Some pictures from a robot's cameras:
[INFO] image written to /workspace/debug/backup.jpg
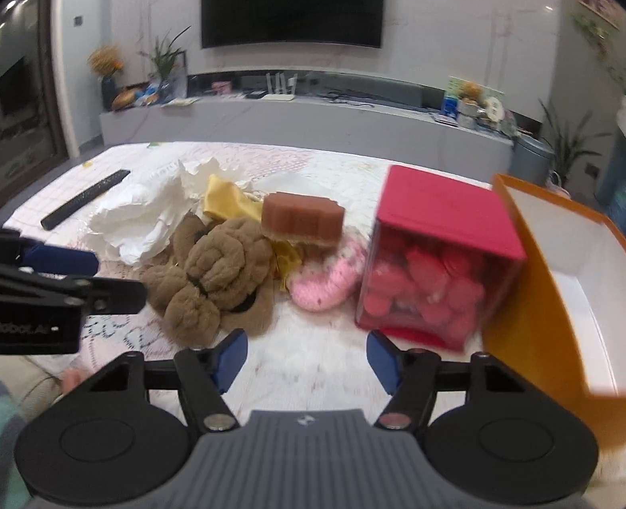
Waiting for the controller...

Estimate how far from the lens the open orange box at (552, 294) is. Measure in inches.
6.0
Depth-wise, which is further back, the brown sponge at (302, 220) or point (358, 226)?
point (358, 226)
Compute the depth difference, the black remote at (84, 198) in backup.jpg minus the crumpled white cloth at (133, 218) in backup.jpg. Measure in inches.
6.4
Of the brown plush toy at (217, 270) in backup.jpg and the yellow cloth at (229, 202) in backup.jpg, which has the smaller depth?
brown plush toy
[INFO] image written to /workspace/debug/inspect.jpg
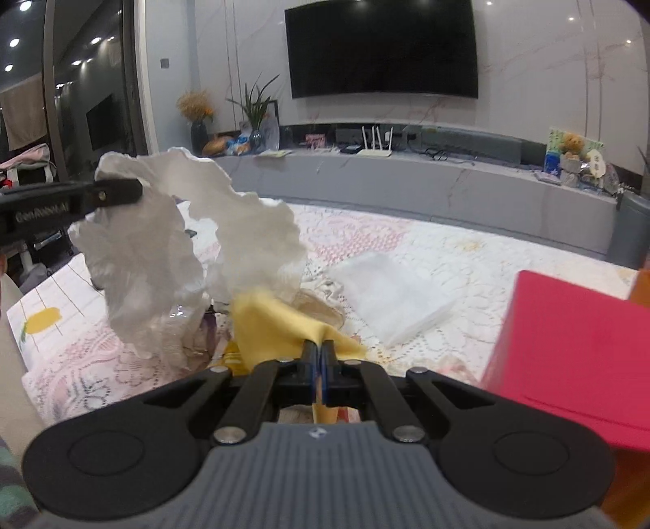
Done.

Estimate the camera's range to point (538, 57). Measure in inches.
38.9
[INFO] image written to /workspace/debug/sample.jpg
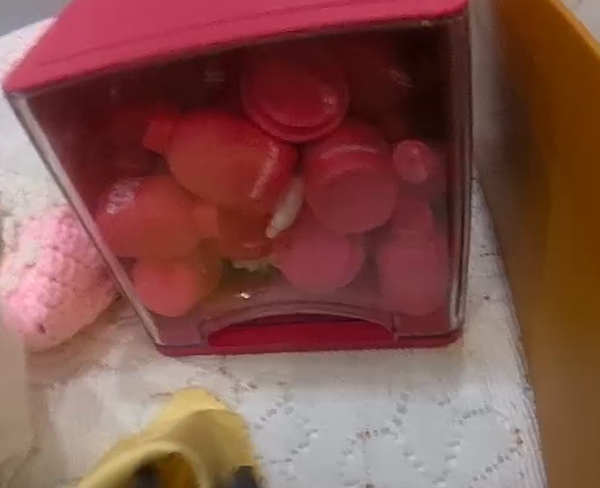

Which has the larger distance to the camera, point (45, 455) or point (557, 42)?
point (45, 455)
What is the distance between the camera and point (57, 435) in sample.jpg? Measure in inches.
7.5
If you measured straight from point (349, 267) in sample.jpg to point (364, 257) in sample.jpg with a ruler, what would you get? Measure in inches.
0.2
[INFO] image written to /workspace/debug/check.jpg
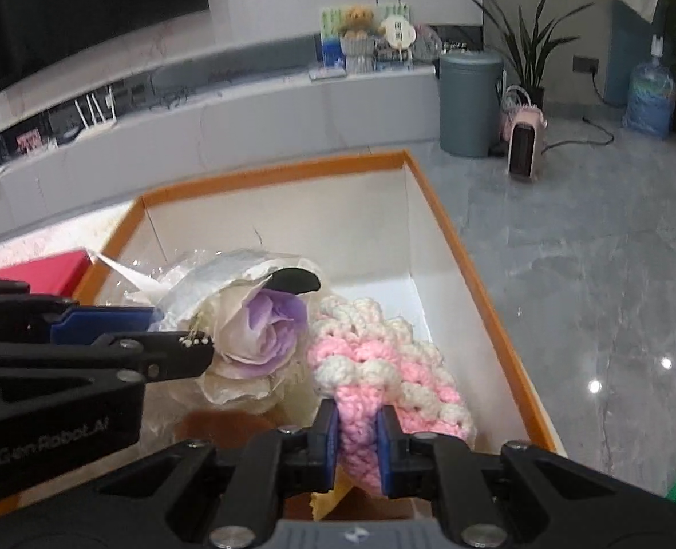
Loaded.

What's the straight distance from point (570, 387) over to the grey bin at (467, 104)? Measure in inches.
42.8
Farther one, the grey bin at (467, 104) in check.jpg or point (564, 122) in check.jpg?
point (564, 122) in check.jpg
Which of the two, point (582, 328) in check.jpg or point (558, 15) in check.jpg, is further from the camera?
point (558, 15) in check.jpg
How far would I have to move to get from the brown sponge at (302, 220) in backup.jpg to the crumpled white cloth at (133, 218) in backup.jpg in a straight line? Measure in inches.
6.9
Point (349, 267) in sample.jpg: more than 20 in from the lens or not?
no
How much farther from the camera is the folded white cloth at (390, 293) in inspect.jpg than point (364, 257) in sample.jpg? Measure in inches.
6.6
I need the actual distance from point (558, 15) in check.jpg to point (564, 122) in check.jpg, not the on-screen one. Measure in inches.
21.8
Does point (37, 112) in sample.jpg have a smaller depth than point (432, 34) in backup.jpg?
yes
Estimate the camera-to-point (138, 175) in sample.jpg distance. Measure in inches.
6.3
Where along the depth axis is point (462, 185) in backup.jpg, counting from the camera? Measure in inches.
10.0
